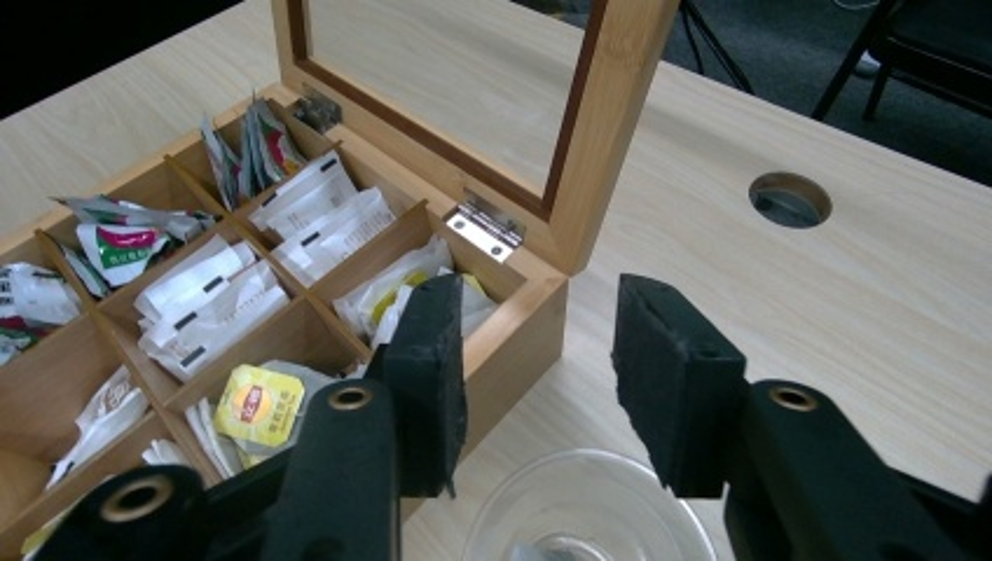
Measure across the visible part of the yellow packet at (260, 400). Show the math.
Actual size ≈ 2.8 cm
Edges: (250, 439), (268, 369)
Size in pixels = √((268 − 250)² + (439 − 369)²) = 72 px
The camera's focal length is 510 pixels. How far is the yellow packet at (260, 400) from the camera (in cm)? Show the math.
Distance = focal length × actual size ÷ size in pixels = 510 × 2.8 ÷ 72 = 19.8 cm
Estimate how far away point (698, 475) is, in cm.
7.6
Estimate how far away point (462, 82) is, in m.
0.226
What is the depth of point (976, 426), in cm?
24.0
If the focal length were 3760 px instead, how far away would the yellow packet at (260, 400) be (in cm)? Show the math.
Distance = focal length × actual size ÷ size in pixels = 3760 × 2.8 ÷ 72 = 146.2 cm
